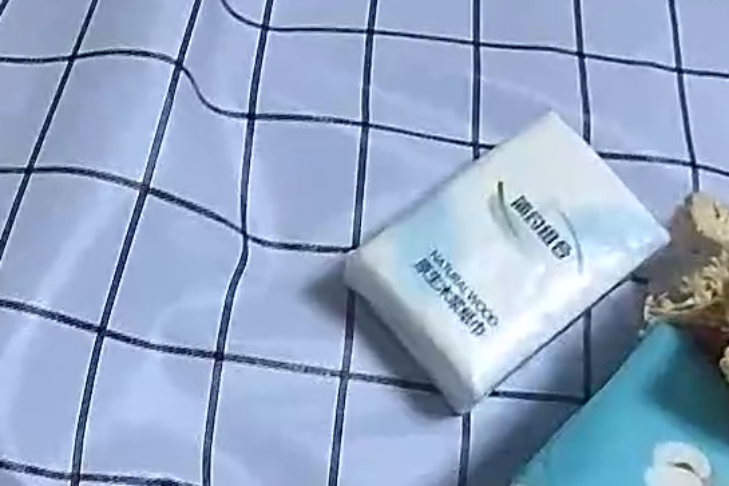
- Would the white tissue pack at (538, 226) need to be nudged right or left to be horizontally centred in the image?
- Left.
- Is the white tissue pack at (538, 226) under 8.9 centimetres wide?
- Yes.
